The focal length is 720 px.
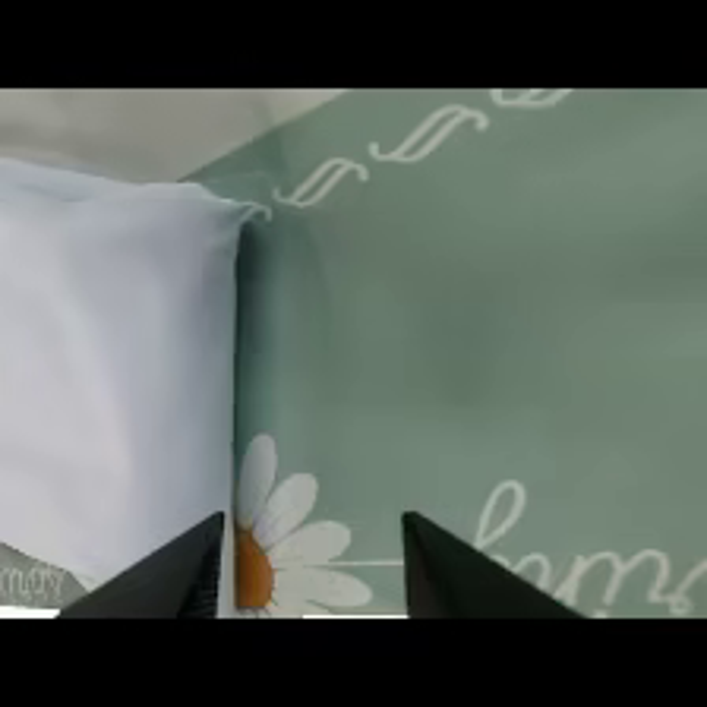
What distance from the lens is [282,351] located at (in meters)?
0.233

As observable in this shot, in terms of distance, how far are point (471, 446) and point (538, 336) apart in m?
0.038

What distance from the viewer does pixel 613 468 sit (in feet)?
0.597

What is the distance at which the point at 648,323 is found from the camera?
167 mm

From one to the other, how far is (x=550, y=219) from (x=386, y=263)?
0.151 ft

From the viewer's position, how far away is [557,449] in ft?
0.621

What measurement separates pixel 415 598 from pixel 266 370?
0.302 ft

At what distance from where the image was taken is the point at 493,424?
19.7cm

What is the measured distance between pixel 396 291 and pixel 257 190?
54mm

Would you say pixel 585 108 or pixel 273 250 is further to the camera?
pixel 273 250

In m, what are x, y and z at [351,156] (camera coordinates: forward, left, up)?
(0.196, -0.012, 0.064)

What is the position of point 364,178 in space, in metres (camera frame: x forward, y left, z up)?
(0.196, -0.016, 0.058)

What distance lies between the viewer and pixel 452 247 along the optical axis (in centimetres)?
18.8

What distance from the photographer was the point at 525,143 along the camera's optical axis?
17.0cm

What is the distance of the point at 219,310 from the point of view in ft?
0.765

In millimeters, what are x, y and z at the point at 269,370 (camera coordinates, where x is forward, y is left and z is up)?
(239, 12, 7)

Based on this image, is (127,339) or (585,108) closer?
(585,108)

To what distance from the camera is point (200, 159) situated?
22.6cm

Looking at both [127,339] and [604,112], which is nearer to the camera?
[604,112]

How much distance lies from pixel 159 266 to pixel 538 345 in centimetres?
11.4
